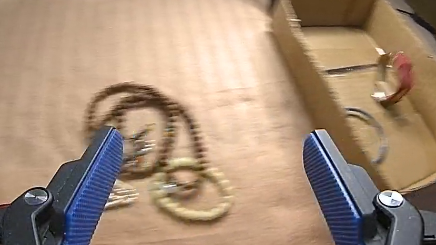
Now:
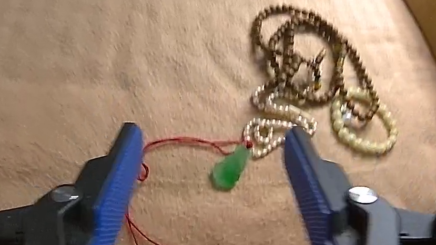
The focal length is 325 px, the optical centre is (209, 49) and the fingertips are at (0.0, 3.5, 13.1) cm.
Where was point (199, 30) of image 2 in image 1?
[43, 115]
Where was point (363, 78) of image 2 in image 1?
[197, 146]
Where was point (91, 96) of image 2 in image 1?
out of view
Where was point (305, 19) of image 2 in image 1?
[140, 95]
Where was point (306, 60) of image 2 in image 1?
[131, 135]
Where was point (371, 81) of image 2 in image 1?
[206, 148]
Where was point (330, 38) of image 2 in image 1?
[166, 109]
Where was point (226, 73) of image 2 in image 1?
[61, 150]
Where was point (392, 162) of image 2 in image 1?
[226, 228]
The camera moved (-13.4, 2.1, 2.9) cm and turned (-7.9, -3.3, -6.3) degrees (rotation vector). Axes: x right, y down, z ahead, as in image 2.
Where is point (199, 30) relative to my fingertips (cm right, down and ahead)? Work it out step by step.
In image 1: (43, 115)
Lens distortion: too large to triangulate
Depth by eye ≈ 25.5 cm
Right of the camera = (x - centre x) · depth / focal length = (199 - 209) · 25.5 / 325 = -0.8 cm
Down from the camera = (y - centre y) · depth / focal length = (30 - 49) · 25.5 / 325 = -1.5 cm
From the fingertips = (right, down, depth) - fingertips = (-0.8, -1.5, 25.5) - (0.0, 3.5, 13.1) = (-0.8, -5.0, 12.4) cm
Between the fingers? no
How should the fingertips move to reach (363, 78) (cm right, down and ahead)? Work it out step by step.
In image 1: (197, 146)
Lens distortion: too large to triangulate
Depth by eye ≈ 25.9 cm
Right of the camera ≈ 13.3 cm
Down from the camera ≈ 2.5 cm
From the fingertips = (right, down, depth) - fingertips = (13.3, 2.5, 25.9) - (0.0, 3.5, 13.1) = (13.3, -1.0, 12.8) cm
Between the fingers? no
